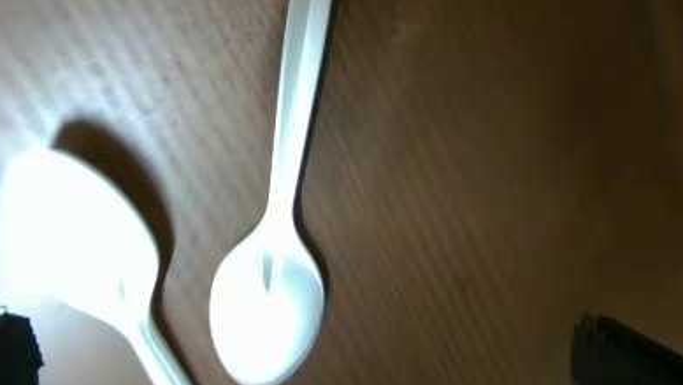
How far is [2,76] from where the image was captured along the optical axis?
158mm

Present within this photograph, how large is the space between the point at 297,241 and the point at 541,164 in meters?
0.08

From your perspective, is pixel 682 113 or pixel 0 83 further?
pixel 682 113

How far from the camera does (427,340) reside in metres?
0.21

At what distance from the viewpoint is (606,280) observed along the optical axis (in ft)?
0.66

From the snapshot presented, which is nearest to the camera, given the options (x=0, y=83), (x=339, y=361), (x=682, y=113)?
(x=0, y=83)

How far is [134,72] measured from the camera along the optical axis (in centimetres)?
16.1

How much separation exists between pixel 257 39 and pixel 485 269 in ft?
0.35

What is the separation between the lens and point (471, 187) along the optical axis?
0.606 feet

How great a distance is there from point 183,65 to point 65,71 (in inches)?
1.37

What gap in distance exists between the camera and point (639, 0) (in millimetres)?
167

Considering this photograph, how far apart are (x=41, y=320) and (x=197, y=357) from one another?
5.5cm

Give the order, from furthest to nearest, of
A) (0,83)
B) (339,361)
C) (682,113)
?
(339,361) → (682,113) → (0,83)

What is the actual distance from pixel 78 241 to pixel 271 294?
0.211 ft

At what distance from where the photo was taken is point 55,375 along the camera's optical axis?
20.0 cm

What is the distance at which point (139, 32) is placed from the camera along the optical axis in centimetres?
15.7

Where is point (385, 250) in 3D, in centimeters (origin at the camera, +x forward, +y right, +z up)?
(19.1, 1.4, -1.9)

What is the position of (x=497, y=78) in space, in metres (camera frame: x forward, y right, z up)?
(0.172, 0.046, 0.034)

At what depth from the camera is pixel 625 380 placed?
8.4cm

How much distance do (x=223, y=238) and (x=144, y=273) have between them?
0.03 metres

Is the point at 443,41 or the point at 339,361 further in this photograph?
the point at 339,361

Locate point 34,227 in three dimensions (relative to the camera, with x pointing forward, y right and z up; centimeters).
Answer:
(17.3, -9.6, -1.1)

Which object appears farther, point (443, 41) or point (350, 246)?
point (350, 246)
